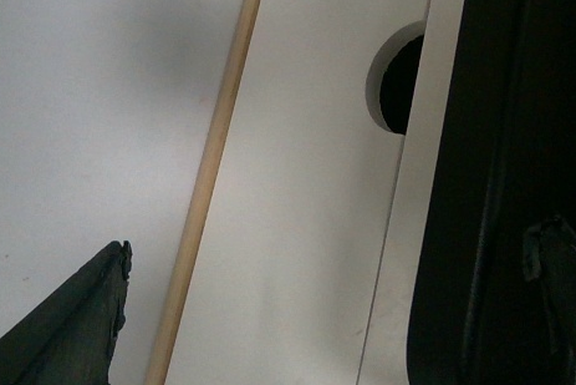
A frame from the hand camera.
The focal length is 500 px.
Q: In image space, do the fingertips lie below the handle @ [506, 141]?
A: yes
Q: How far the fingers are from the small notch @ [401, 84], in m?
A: 0.090 m
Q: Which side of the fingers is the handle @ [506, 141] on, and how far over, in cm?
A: 3.9 cm right
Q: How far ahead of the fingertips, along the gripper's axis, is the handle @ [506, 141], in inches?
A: 0.3 in
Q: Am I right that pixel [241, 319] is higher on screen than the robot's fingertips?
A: no
